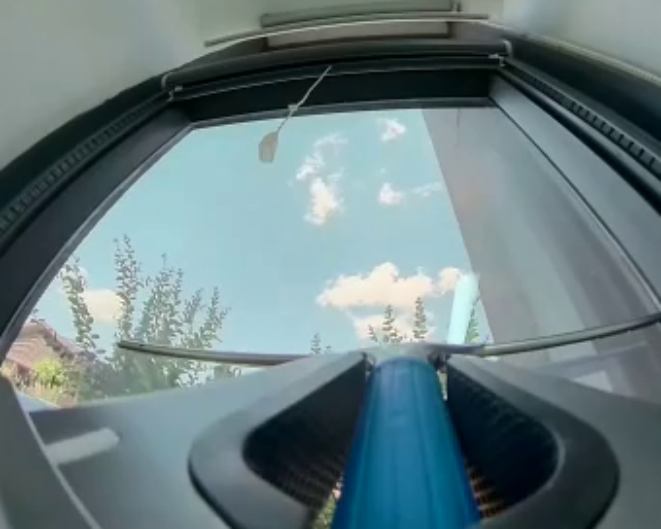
(1) Which one is farther, camera-wise: the spot at pixel <566, 228> or the spot at pixel <477, 391>?
1) the spot at pixel <477, 391> 2) the spot at pixel <566, 228>
Solution: 2)
(2) Work out how far the spot at pixel <626, 214> is from the camera's viewpoint.
1) 8cm 2) 16cm
Solution: 2)
(3) Is it the case that the spot at pixel <199, 423> is closer to the camera than the spot at pixel <164, 144>?
1) Yes 2) No
Solution: 1)
(4) Work out how far the spot at pixel <477, 391> is from the spot at pixel <164, 144>.
1) 65cm 2) 117cm 3) 36cm
Solution: 1)
(5) Depth to the spot at pixel <444, 105>, please.
1) 99cm 2) 49cm
Solution: 2)
(6) How far is the spot at pixel <177, 164> from where the picture was taken?
1) 24cm 2) 51cm
Solution: 2)
